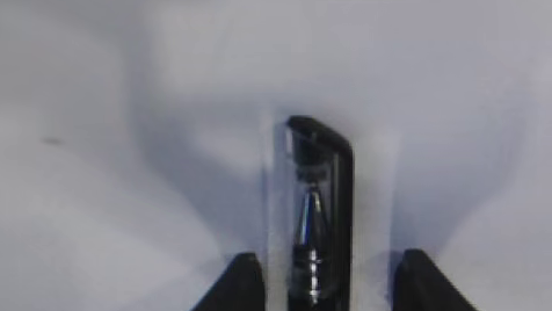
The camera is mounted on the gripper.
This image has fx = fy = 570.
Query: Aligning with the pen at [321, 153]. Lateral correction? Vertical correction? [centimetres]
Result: left by 0.1 centimetres; up by 2.7 centimetres
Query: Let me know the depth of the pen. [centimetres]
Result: approx. 10.9 centimetres
